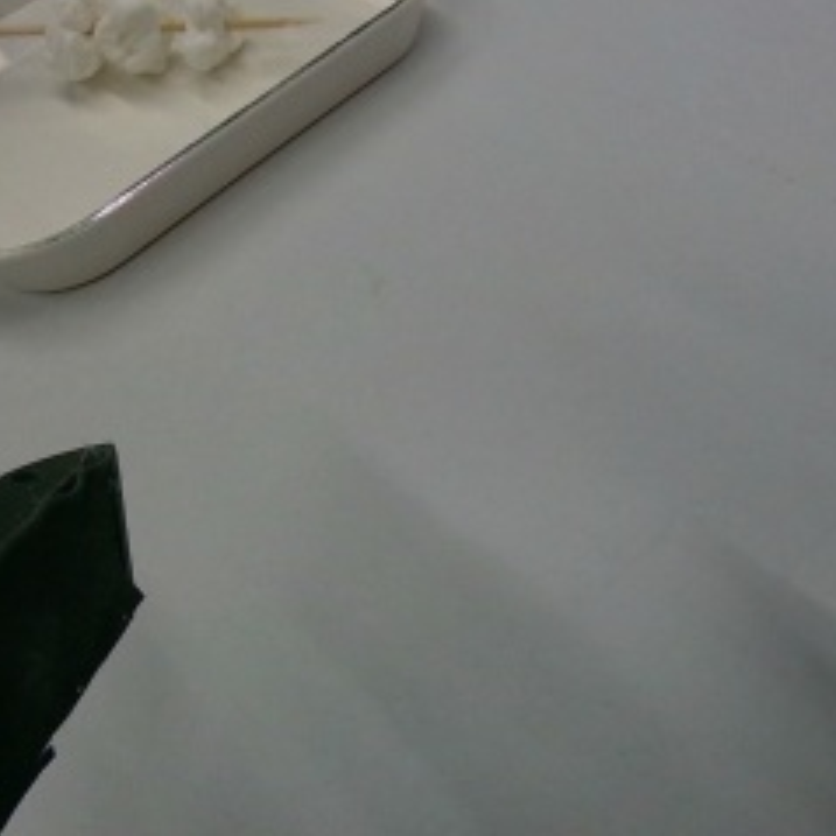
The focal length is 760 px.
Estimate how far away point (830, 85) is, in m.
0.17
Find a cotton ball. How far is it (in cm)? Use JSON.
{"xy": [131, 33], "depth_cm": 21.7}
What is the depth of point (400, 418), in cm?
14.1
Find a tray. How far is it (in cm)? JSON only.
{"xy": [22, 176], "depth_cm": 20.0}
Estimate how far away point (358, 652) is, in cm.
11.8
